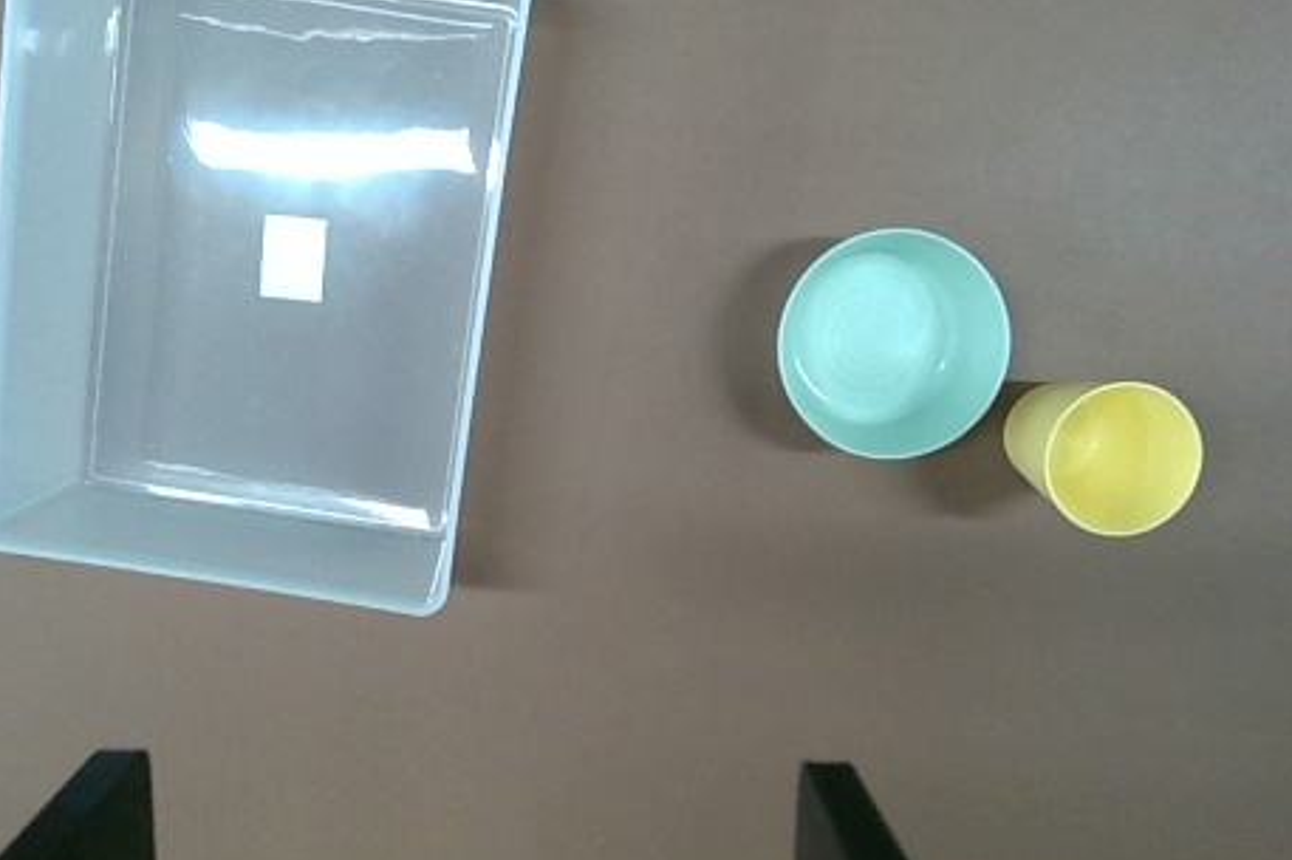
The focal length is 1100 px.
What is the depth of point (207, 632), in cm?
64.1
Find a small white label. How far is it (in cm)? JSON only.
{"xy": [289, 239], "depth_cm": 61.1}
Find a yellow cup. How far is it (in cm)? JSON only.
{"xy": [1112, 451], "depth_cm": 56.5}
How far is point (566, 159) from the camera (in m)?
0.60
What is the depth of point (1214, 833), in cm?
63.8
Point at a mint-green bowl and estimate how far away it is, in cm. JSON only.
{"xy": [891, 340], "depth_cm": 60.8}
